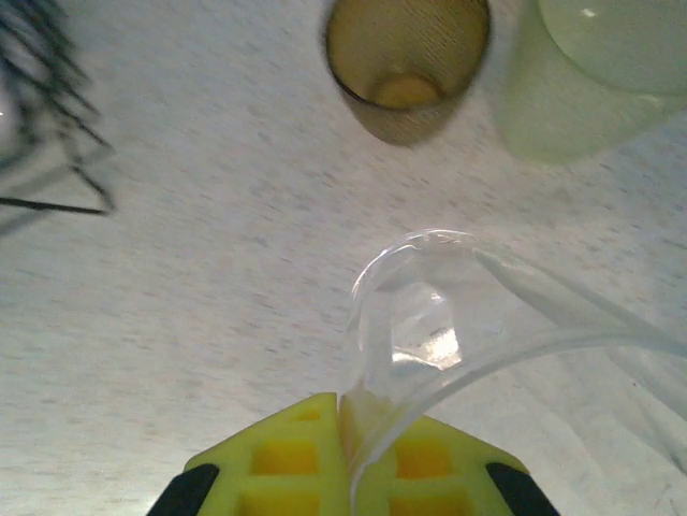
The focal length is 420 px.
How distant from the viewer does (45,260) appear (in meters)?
0.287

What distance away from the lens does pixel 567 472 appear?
23.0cm

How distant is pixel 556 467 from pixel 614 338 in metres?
0.078

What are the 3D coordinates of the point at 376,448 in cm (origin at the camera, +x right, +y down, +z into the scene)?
(0.5, 3.0, 6.8)

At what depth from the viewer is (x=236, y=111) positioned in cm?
27.4

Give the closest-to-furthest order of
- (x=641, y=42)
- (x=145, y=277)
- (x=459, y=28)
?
(x=641, y=42), (x=459, y=28), (x=145, y=277)

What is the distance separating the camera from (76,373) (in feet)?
0.910

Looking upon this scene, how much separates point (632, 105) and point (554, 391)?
0.158m

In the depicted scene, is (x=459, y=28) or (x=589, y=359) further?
(x=589, y=359)

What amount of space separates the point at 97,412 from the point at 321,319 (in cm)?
16.2

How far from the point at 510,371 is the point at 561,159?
0.120m

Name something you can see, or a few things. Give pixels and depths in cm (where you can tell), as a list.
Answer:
- clear cup [430, 311]
- brown cup [406, 65]: 25.0 cm

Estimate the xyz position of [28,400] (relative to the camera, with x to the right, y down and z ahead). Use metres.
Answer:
(-0.214, 0.093, 0.281)

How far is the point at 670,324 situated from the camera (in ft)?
0.748

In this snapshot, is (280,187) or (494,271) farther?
(280,187)

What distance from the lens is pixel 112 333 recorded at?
0.905 feet

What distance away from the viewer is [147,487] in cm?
26.4

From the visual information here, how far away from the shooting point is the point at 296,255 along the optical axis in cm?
26.2
